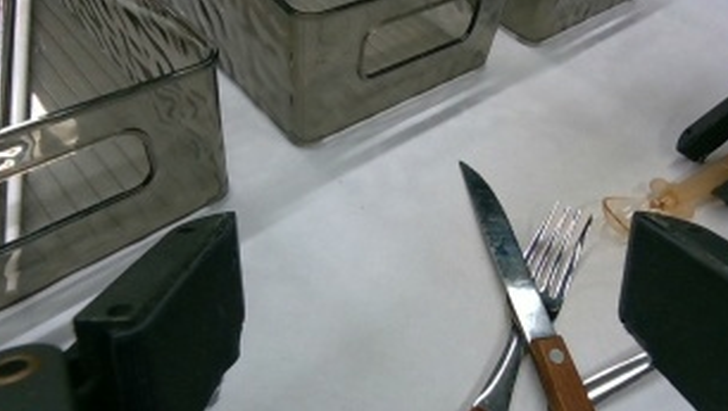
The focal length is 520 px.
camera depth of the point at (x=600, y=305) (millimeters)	225
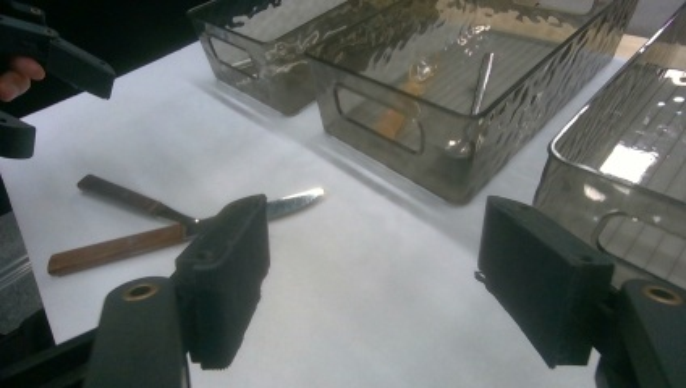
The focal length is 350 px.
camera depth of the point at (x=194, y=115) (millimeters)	378
